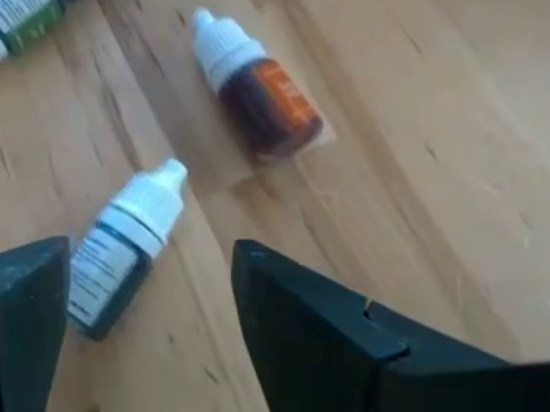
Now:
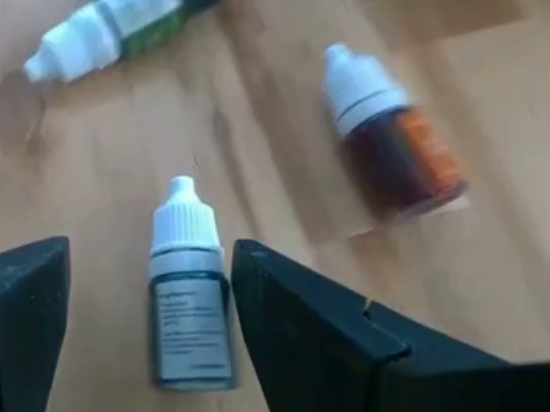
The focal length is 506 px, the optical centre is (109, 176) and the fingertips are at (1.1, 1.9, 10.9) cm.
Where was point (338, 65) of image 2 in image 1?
[203, 28]
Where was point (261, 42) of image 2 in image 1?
[137, 16]
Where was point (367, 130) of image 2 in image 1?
[233, 84]
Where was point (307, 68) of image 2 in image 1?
[183, 33]
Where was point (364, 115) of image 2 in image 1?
[229, 71]
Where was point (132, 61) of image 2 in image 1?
[20, 53]
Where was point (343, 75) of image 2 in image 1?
[207, 36]
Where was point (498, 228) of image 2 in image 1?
[361, 156]
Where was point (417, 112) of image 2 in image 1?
[272, 62]
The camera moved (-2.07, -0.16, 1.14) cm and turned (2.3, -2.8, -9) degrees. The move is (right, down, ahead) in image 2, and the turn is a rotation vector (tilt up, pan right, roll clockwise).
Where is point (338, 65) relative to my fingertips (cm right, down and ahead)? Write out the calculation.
Same point in image 1: (203, 28)
Lens distortion: small
Without the rotation = (203, 28) rotated by (-2.3, 2.8, 9) degrees = (248, 67)
Disparity in x = 248 - 338 = -90 px
Pixels from centre = 248 - 109 = 139 px
Depth = (focal length * move right - pixels from centre * move ahead) / disparity = (506 * (-2.07) - 139 * 1.14) / (-90) = (-1047.42 - 158.46) / (-90) = -1205.88 / (-90) = 13.4 cm
Right of the camera = (x - centre x) * depth / focal length = (338 - 109) * 13.4 / 506 = 6.1 cm
Down from the camera = (y - centre y) * depth / focal length = (65 - 176) * 13.4 / 506 = -2.9 cm
Offset = (right, down, depth) - fingertips = (6.1, -2.9, 13.4) - (1.1, 1.9, 10.9) = (5.0, -4.8, 2.5) cm
If I closed now, would that point be between the fingertips? no
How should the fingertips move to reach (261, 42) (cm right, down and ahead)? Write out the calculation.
Same point in image 1: (137, 16)
Lens distortion: small
Without the rotation = (137, 16) rotated by (-2.3, 2.8, 9) degrees = (184, 45)
Disparity in x = 184 - 261 = -77 px
Pixels from centre = 184 - 109 = 75 px
Depth = (focal length * move right - pixels from centre * move ahead) / disparity = (506 * (-2.07) - 75 * 1.14) / (-77) = (-1047.42 - 85.5) / (-77) = -1132.92 / (-77) = 14.7 cm
Right of the camera = (x - centre x) * depth / focal length = (261 - 109) * 14.7 / 506 = 4.4 cm
Down from the camera = (y - centre y) * depth / focal length = (42 - 176) * 14.7 / 506 = -3.9 cm
Offset = (right, down, depth) - fingertips = (4.4, -3.9, 14.7) - (1.1, 1.9, 10.9) = (3.3, -5.8, 3.8) cm
If I closed now, would that point be between the fingertips? no
